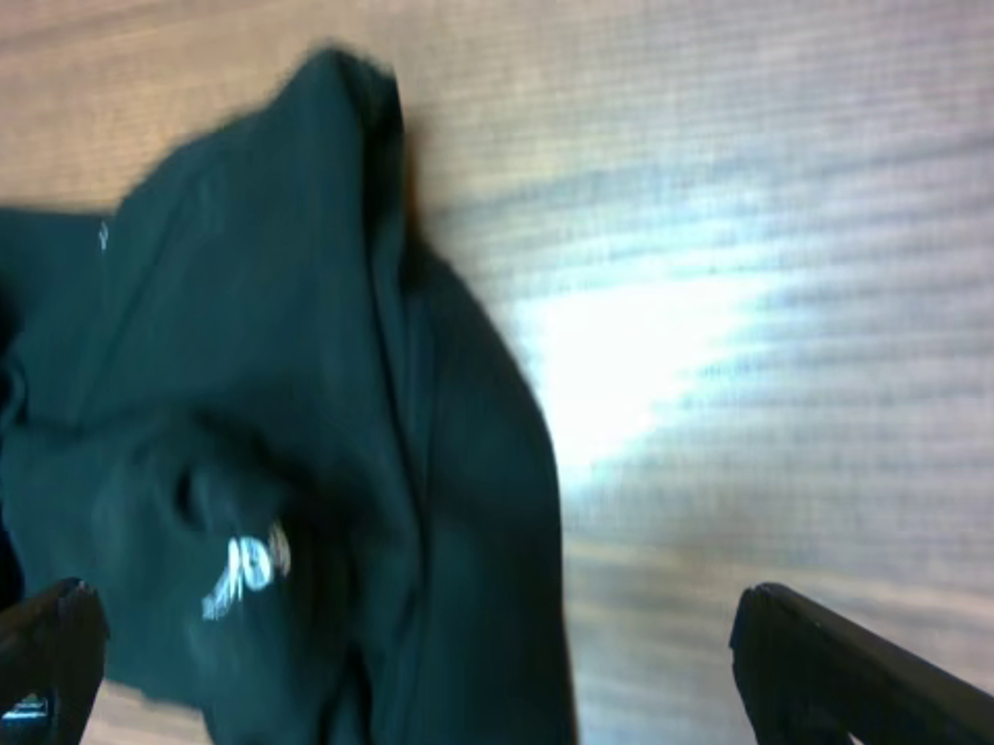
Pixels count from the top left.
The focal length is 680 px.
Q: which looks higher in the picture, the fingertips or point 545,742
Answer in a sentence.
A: The fingertips are higher in the picture.
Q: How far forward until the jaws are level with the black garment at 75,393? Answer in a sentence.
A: Counting only the direction the gripper points, the black garment at 75,393 is ahead of the jaw tips by 14.7 cm.
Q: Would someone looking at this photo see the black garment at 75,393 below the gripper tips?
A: No.
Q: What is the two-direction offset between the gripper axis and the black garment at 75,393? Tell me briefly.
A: It's 12.6 cm to the left and 3.9 cm down.
